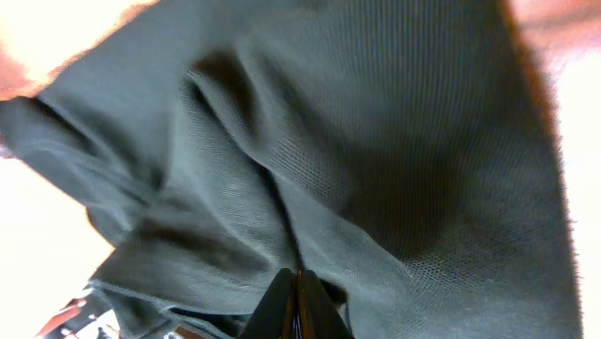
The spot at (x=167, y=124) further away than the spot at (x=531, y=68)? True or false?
True
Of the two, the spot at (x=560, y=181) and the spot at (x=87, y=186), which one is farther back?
spot at (x=87, y=186)
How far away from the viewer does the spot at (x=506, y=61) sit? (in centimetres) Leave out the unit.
7.8
